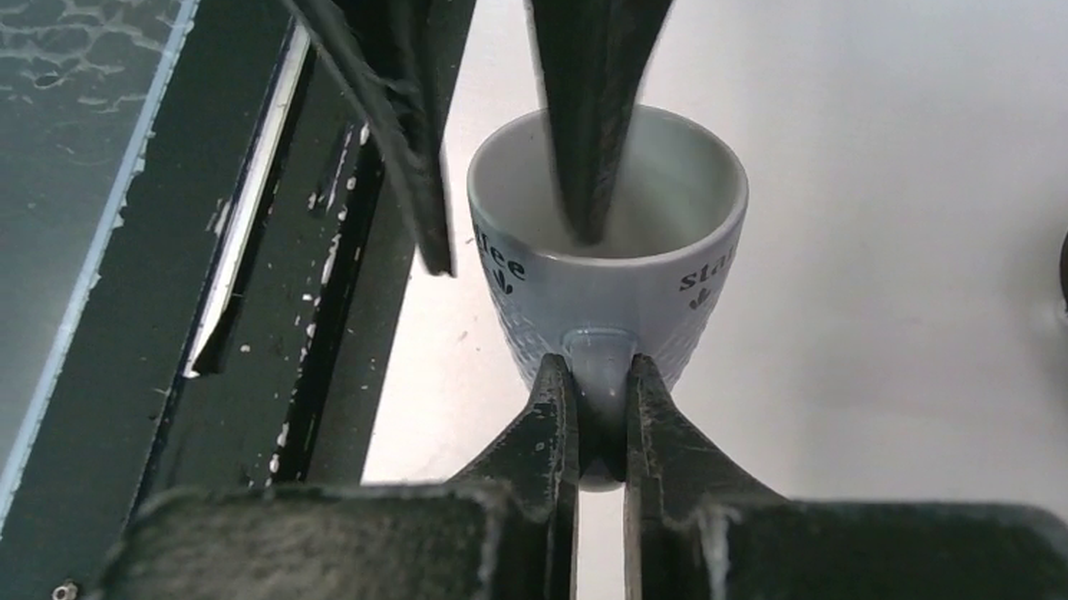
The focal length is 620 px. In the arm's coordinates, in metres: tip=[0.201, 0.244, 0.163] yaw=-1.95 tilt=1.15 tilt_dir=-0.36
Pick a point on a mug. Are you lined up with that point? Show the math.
Mug: at (689, 276)
Where the gripper would land if lowered straight down: (619, 414)
Gap right in the picture ≈ 0.019 m
Gap up in the picture ≈ 0.017 m
Picture right, in the arm's axes = (cos(yaw), sin(yaw)) = (cos(-1.95), sin(-1.95)) = (-0.370, -0.929)
Picture up, in the arm's axes = (-sin(yaw), cos(yaw)) = (0.929, -0.370)
Move = gap right * picture right + gap up * picture up = 0.019 * (-0.370, -0.929) + 0.017 * (0.929, -0.370) = (0.009, -0.024) m
Goal = tip + move = (0.201, 0.244) + (0.009, -0.024) = (0.210, 0.220) m
Length of the move = sqrt(0.009^2 + (-0.024)^2) = 0.026 m
Lined up (within 0.02 m)? 0.026 >= 0.02, so no
